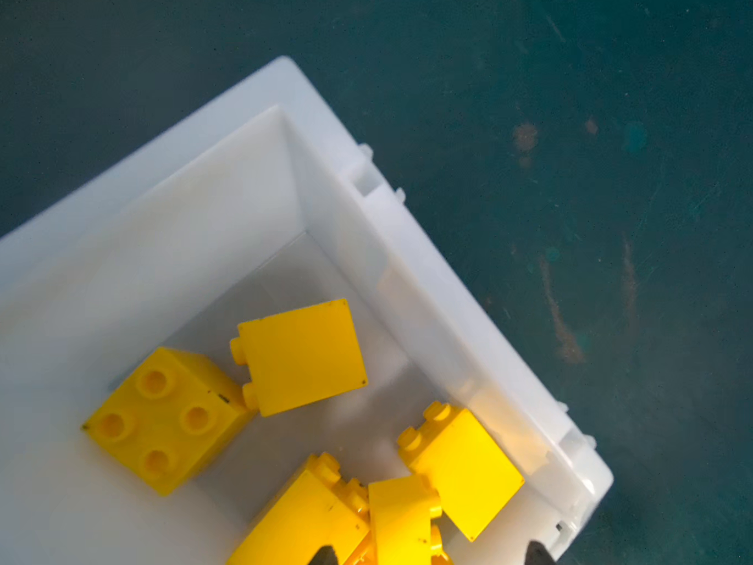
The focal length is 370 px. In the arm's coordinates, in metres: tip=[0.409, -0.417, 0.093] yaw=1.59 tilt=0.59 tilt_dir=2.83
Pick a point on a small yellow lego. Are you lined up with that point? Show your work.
Small yellow lego: at (299, 349)
Spot straight below the gripper: (401, 497)
Error right in the image ≈ -0.036 m
Error up in the image ≈ 0.051 m
Image right, in the arm's axes = (cos(yaw), sin(yaw)) = (cos(1.59), sin(1.59)) = (-0.019, 1.000)
Image up, in the arm's axes = (-sin(yaw), cos(yaw)) = (-1.000, -0.019)
Move = error right × image right + error up × image up = -0.036 × (-0.019, 1.000) + 0.051 × (-1.000, -0.019) = (-0.050, -0.037) m
Target = tip + move = (0.409, -0.417) + (-0.050, -0.037) = (0.359, -0.454) m
Distance to move = √((-0.050)² + (-0.037)²) = 0.062 m
Lined up (within 0.02 m)? 0.062 ≥ 0.02, so no
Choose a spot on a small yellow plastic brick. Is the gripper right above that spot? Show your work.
Small yellow plastic brick: at (174, 414)
Spot straight below the gripper: (401, 497)
Error right in the image ≈ -0.073 m
Error up in the image ≈ 0.031 m
Image right, in the arm's axes = (cos(yaw), sin(yaw)) = (cos(1.59), sin(1.59)) = (-0.019, 1.000)
Image up, in the arm's axes = (-sin(yaw), cos(yaw)) = (-1.000, -0.019)
Move = error right × image right + error up × image up = -0.073 × (-0.019, 1.000) + 0.031 × (-1.000, -0.019) = (-0.030, -0.074) m
Target = tip + move = (0.409, -0.417) + (-0.030, -0.074) = (0.379, -0.491) m
Distance to move = √((-0.030)² + (-0.074)²) = 0.080 m
Lined up (within 0.02 m)? 0.080 ≥ 0.02, so no
